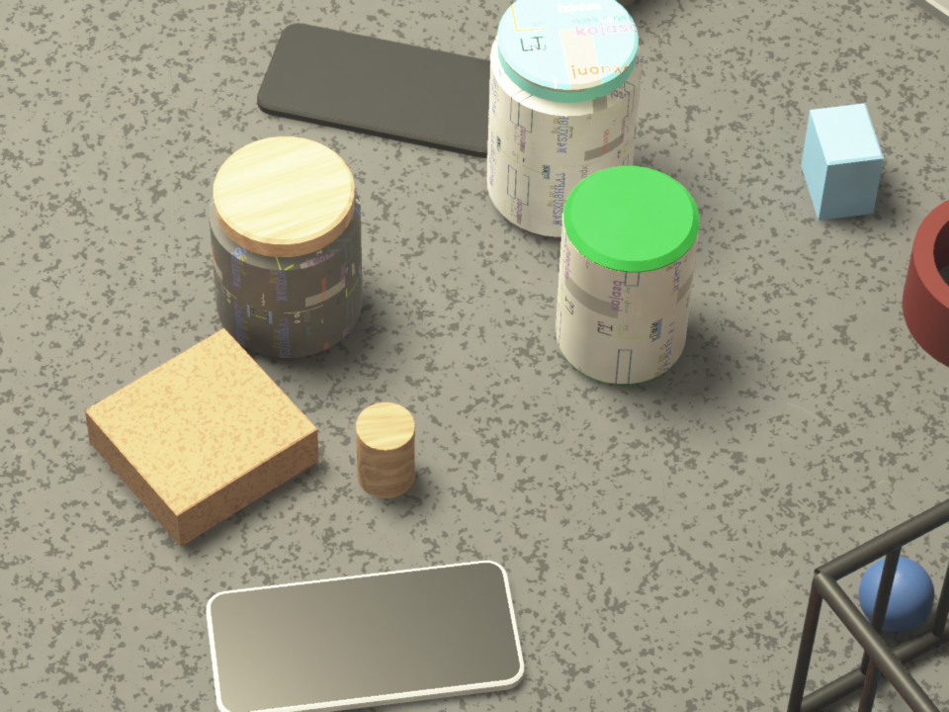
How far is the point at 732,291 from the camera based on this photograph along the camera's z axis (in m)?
1.756

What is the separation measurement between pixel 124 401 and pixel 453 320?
20.0cm

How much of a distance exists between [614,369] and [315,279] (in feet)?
0.575

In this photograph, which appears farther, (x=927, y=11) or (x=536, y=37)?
(x=927, y=11)

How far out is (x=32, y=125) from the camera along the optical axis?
5.979 ft

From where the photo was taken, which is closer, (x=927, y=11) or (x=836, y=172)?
(x=836, y=172)

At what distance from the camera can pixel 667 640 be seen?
161.3cm

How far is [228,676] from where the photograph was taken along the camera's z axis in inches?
62.41

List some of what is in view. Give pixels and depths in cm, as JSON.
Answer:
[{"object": "block", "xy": [841, 161], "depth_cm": 174.8}, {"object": "ball", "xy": [903, 597], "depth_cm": 158.9}]

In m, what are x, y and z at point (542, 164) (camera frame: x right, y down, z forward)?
(0.038, -0.108, 1.721)

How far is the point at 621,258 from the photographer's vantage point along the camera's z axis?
1.627m

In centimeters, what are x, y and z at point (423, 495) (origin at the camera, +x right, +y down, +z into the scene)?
(-2.8, 7.7, 166.6)

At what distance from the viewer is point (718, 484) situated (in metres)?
1.674

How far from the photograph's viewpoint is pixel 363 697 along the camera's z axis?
157.9 cm

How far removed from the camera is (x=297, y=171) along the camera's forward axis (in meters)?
1.666

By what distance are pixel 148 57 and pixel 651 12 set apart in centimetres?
31.2

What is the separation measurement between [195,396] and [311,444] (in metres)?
0.069

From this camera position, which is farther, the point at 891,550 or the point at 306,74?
the point at 306,74
